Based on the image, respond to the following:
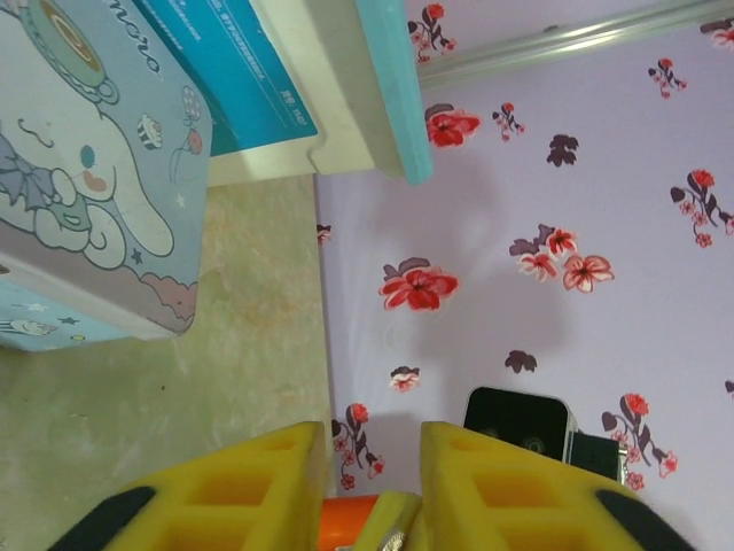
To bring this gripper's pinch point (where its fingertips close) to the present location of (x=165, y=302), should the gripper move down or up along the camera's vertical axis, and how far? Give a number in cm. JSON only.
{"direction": "up", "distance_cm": 1.9}

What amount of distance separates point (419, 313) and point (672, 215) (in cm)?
39.3

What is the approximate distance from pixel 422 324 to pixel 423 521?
1.943 ft

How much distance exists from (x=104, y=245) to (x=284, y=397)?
33.7 centimetres

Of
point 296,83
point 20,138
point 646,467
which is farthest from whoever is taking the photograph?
point 646,467

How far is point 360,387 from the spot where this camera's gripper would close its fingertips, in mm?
596

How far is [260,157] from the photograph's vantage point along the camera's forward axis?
30.7cm

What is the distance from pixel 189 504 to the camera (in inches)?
2.47

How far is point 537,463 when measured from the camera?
7.2 centimetres

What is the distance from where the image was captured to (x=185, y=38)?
0.213 metres

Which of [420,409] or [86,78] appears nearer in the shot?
[86,78]

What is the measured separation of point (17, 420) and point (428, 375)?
53.6 cm

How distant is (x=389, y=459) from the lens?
0.639 metres

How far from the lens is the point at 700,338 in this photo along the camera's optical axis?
59.7 cm

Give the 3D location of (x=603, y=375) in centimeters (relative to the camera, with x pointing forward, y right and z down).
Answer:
(61.0, 32.3, 13.7)

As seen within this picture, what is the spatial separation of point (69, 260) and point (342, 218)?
63.3 cm

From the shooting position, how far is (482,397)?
19.3cm

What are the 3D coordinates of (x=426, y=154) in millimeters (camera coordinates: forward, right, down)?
(287, 38, -77)

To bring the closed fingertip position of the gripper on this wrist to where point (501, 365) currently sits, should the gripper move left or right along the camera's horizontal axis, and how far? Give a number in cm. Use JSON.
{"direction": "right", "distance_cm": 19.1}

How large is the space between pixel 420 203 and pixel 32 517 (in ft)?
2.074

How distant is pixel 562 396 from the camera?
0.614 meters

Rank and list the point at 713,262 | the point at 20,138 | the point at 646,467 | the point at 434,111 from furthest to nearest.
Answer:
the point at 434,111 > the point at 713,262 > the point at 646,467 > the point at 20,138

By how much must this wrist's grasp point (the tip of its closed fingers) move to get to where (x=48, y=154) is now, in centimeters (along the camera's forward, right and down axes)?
(3.7, -9.5, -6.5)

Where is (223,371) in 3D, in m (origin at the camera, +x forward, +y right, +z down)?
(0.349, -0.112, 0.075)

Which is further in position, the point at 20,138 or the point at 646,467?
the point at 646,467

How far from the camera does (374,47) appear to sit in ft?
0.638

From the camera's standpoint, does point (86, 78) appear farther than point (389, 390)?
No
